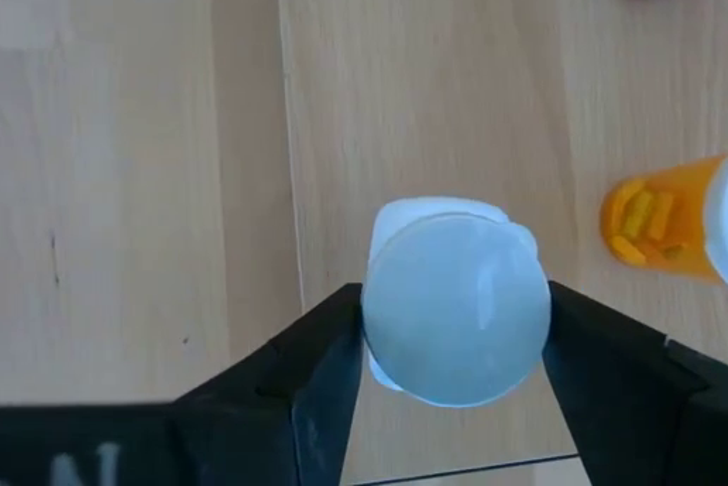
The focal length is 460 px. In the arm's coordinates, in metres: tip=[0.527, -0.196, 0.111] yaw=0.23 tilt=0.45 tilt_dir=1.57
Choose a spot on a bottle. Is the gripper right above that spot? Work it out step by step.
Bottle: at (456, 305)
Going straight down, the gripper lands at: (449, 306)
Gap right in the image: about -0.004 m
Gap up in the image: about 0.002 m
Image right, in the arm's axes = (cos(yaw), sin(yaw)) = (cos(0.23), sin(0.23)) = (0.974, 0.228)
Image up, in the arm's axes = (-sin(yaw), cos(yaw)) = (-0.228, 0.974)
Move = gap right * image right + gap up * image up = -0.004 * (0.974, 0.228) + 0.002 * (-0.228, 0.974) = (-0.004, 0.001) m
Goal = tip + move = (0.527, -0.196) + (-0.004, 0.001) = (0.523, -0.195) m
Distance to move = sqrt((-0.004)^2 + 0.001^2) = 0.004 m
Lined up (within 0.02 m)? 0.004 < 0.02, so yes
